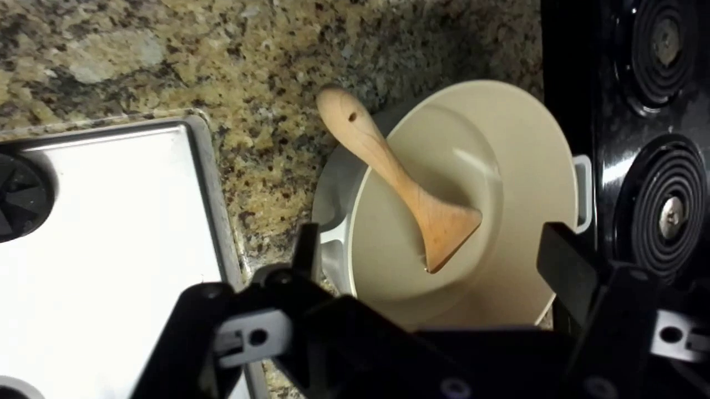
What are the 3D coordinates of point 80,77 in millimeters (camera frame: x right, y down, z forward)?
(-193, -86, 282)

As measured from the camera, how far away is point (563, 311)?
563mm

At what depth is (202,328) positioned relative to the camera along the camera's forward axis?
9.4cm

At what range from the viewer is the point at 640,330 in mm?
87

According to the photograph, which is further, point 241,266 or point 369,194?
point 369,194

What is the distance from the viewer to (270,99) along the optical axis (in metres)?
0.346

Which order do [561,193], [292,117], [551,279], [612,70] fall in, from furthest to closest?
[612,70]
[561,193]
[292,117]
[551,279]

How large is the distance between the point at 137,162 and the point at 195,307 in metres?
0.403

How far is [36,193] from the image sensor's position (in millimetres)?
385

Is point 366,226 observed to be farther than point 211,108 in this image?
Yes

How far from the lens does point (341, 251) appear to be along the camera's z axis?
0.284 m

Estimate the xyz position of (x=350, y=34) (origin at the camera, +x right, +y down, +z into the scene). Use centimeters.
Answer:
(-0.6, -15.2, 37.2)

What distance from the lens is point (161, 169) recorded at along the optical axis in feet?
1.493

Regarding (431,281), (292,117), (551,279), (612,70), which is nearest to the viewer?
(551,279)

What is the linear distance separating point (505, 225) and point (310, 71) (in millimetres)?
267

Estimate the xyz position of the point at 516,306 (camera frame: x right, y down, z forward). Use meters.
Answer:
(0.158, 0.106, 0.404)

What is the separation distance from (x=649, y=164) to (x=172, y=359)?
60.8cm

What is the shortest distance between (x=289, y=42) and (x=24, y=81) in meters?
0.189

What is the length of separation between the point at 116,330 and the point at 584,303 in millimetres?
489

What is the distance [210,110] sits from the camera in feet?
1.069

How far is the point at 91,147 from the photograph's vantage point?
0.423m

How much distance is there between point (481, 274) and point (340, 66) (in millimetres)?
268

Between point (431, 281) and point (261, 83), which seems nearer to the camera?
point (261, 83)
